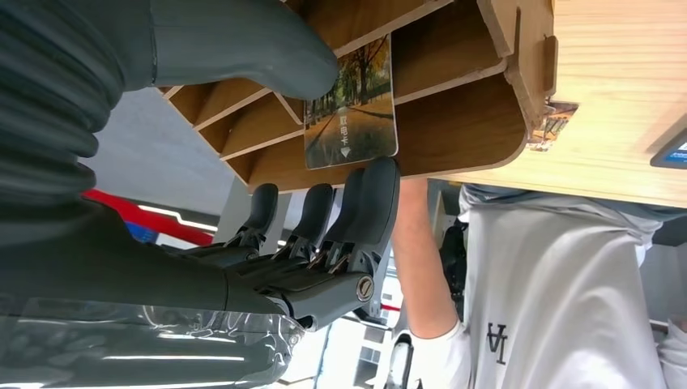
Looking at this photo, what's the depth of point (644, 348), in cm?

Depth: 46.2 cm.

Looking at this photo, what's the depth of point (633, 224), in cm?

Depth: 52.4 cm.

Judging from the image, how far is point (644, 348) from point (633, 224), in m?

Just about 0.169 m.

